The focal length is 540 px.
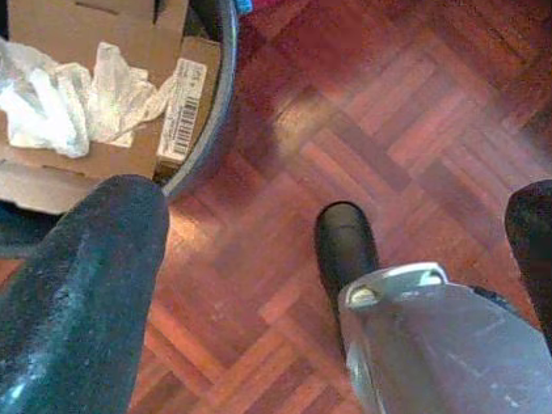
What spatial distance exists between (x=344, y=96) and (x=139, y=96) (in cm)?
24.9

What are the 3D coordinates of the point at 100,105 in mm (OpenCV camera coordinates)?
(-171, -99, 511)

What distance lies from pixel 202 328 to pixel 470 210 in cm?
35.3

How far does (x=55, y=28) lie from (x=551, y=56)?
22.12 inches

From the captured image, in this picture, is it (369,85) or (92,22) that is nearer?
(92,22)

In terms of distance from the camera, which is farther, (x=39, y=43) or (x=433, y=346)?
(x=39, y=43)

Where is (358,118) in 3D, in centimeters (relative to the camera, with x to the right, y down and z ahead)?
(10.0, -10.9, 63.3)

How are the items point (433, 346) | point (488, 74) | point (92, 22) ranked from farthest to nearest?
point (488, 74), point (92, 22), point (433, 346)

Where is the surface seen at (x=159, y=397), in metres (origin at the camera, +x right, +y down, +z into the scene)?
(-0.140, 0.227, 0.647)

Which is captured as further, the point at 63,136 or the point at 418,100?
the point at 418,100

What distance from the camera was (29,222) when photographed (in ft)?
1.431

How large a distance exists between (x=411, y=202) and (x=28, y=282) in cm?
59.7

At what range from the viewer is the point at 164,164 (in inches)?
19.27

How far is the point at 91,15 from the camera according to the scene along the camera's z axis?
0.473 meters

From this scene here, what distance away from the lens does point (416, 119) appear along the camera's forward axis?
0.629 m

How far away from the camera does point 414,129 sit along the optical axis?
63.0 centimetres

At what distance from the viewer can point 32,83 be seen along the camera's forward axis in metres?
0.494

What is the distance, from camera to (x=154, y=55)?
50.1cm

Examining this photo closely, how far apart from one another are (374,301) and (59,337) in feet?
1.133

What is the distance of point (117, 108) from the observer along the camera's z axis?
1.680ft

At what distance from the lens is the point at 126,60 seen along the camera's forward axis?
1.661ft

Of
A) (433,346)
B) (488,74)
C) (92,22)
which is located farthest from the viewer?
(488,74)

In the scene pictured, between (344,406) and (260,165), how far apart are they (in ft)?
1.003
